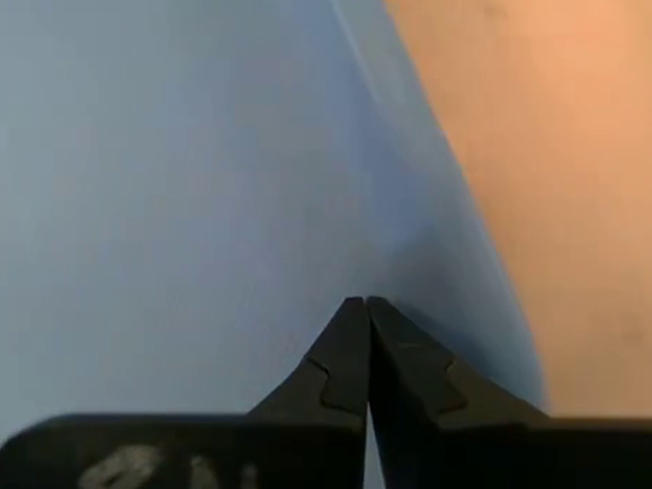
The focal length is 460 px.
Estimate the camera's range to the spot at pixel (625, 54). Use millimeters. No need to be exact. 107
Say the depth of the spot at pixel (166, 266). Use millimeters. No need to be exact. 127
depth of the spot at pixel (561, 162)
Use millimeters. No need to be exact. 110
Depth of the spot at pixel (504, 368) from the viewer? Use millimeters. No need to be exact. 114
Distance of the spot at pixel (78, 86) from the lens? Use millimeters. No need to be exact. 130
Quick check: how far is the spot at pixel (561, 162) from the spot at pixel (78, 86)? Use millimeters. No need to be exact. 131
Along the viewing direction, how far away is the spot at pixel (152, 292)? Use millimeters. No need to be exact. 128
